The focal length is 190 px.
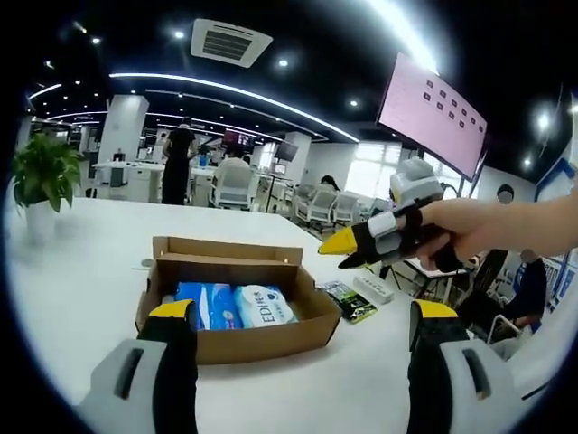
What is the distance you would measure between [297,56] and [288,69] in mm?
447

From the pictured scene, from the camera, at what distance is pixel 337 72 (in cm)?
244.0

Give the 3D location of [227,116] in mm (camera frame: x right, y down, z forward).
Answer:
(-2405, -3396, 5243)

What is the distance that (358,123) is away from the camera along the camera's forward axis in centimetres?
433.7

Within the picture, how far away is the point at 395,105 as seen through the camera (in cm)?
53.2

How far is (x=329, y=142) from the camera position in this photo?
613.1 centimetres

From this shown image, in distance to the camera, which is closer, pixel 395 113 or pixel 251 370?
pixel 251 370

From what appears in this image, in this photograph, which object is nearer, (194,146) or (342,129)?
(194,146)

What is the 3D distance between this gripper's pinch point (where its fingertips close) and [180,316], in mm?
78

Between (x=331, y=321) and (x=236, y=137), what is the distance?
3.370 metres

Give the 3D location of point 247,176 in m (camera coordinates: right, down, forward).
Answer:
(-0.703, -0.567, 2.393)

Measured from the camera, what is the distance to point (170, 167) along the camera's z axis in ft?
6.826

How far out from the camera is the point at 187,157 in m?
2.227

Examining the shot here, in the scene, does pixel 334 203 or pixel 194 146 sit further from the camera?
pixel 334 203

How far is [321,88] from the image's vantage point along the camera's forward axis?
307.1 centimetres

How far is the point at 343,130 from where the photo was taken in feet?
16.348

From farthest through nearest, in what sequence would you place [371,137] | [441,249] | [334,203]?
[371,137]
[334,203]
[441,249]

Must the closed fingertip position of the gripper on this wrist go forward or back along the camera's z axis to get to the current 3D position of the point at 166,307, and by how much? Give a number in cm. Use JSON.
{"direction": "back", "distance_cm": 4.5}

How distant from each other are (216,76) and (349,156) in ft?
14.314

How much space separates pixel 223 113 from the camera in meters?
5.099

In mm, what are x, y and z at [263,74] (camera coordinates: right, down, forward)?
(-711, -2766, 2803)

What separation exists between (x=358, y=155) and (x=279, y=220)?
201.03 inches

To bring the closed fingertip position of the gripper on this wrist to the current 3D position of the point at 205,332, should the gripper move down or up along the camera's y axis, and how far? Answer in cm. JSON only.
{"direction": "down", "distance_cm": 7.6}

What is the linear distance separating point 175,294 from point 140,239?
342 millimetres

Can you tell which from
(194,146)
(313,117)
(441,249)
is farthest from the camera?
(313,117)

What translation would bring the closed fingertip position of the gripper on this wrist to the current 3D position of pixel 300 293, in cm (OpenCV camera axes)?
(0.2, 10.0, 24.9)

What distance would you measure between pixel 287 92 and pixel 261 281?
166.85 inches
